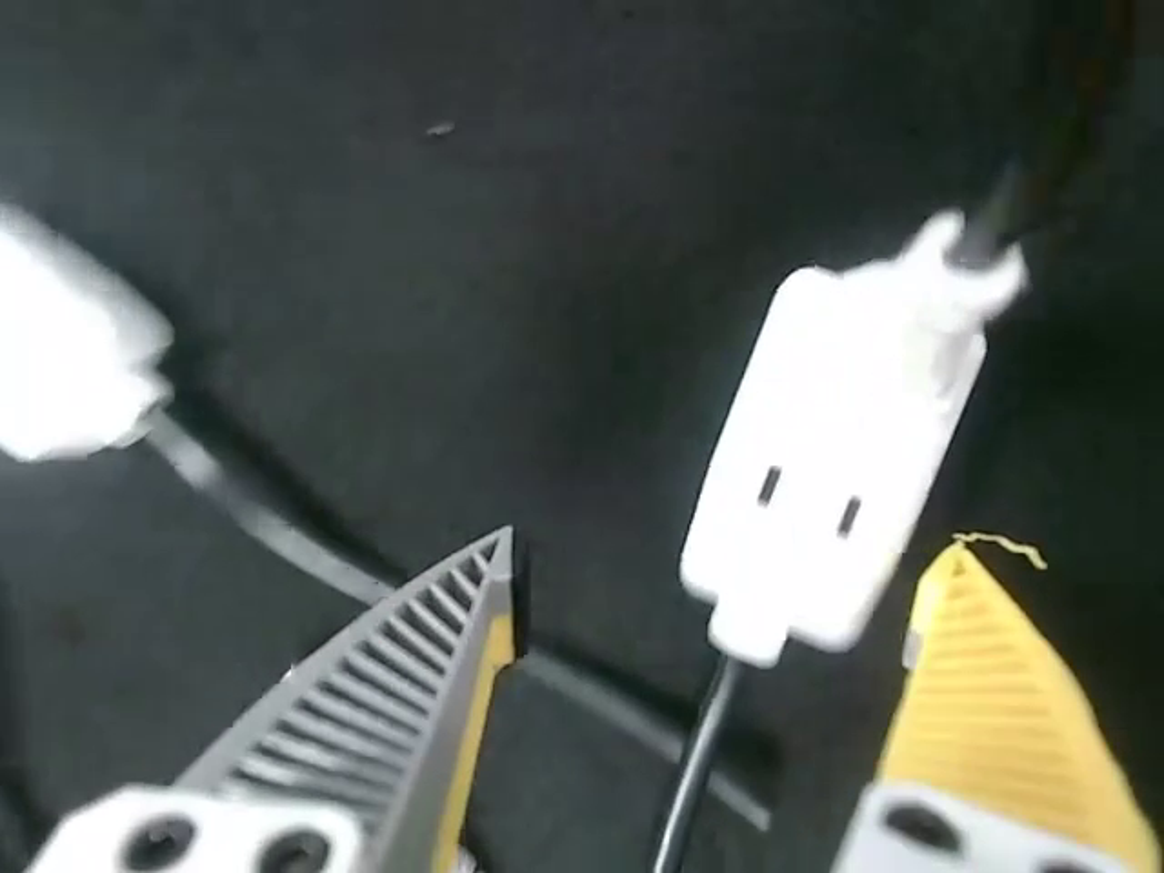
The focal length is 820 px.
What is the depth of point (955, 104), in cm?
12.9
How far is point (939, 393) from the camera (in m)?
0.11
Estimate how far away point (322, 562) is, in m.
0.15
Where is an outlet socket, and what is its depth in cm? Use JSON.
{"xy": [841, 446], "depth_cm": 11.4}
